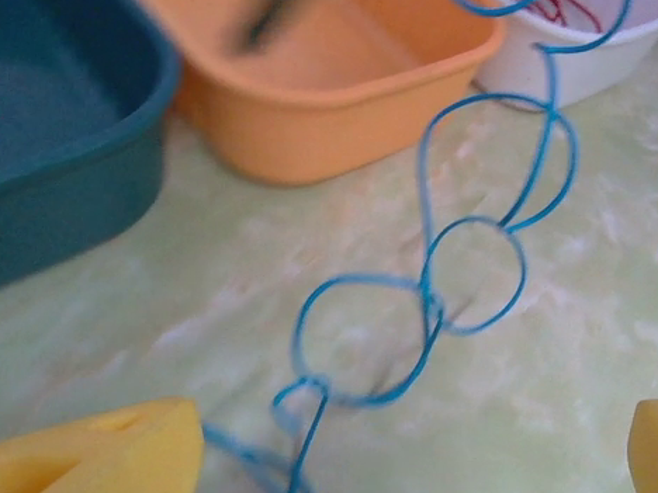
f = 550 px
The gripper is lined up with the dark teal plastic tub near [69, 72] once it moves 17.3 centimetres to the left and 0.4 centimetres up.
The lateral correction needed for the orange tray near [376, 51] is to the left.
Along the gripper's pointing direction, the orange tray lies ahead of the fingertips by 28.3 centimetres.
The dark teal plastic tub lies ahead of the gripper tips, along the gripper axis, by 19.9 centimetres.
